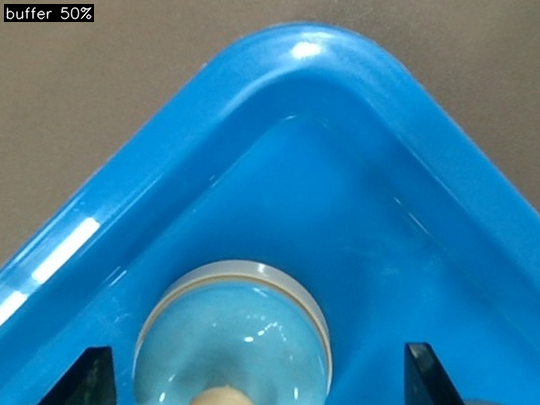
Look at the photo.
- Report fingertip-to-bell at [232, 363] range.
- 1.2 in.
